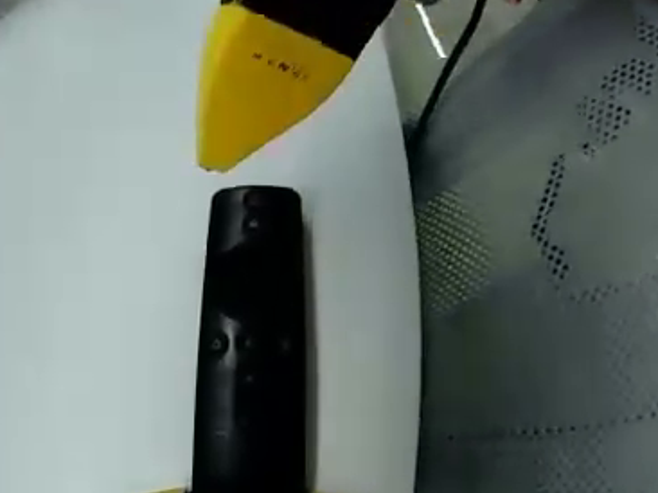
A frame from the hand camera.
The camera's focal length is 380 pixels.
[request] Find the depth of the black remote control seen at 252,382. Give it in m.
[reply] 0.105 m
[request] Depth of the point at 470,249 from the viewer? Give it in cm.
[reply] 16.2 cm
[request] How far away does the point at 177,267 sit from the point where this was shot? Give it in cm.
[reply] 14.4 cm
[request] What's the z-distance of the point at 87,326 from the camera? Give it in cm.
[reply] 12.6 cm
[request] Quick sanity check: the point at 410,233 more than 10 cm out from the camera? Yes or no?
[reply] yes
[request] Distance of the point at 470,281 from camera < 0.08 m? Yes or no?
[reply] no
